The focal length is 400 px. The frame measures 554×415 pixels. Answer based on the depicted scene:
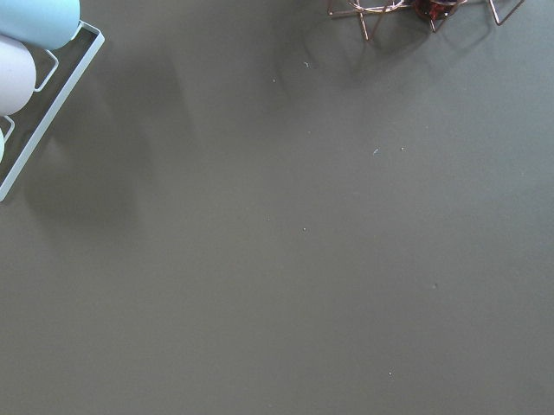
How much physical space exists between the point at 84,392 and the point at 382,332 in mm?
316

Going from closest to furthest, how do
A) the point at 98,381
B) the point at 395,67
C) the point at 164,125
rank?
1. the point at 98,381
2. the point at 164,125
3. the point at 395,67

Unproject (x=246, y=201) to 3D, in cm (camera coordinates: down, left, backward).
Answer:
(-0.9, 3.5, -45.4)

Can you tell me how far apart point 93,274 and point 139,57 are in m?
0.256

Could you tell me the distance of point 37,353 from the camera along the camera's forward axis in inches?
16.22

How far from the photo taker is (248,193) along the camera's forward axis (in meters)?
0.456

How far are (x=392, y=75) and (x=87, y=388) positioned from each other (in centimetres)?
48.9

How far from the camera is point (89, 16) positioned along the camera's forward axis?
0.481 metres

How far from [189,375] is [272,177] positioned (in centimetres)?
23.0

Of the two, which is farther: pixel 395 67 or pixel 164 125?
pixel 395 67

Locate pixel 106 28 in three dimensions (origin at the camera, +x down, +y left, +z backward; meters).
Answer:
(-0.217, 0.205, -0.480)

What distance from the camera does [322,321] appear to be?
436 millimetres

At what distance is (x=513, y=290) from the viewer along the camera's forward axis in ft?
1.496

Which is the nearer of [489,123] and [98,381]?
[98,381]

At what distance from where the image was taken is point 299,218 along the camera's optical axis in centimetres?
45.4

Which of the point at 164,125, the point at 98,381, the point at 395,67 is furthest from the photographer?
the point at 395,67

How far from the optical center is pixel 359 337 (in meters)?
0.435

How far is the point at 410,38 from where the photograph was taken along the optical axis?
0.505 meters

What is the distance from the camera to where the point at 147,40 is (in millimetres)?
481

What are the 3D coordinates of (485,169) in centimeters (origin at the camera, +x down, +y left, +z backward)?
(-4.9, -24.8, -48.0)

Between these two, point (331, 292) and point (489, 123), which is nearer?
point (331, 292)

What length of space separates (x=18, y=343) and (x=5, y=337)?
1.5 cm

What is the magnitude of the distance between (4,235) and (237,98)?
0.296 m
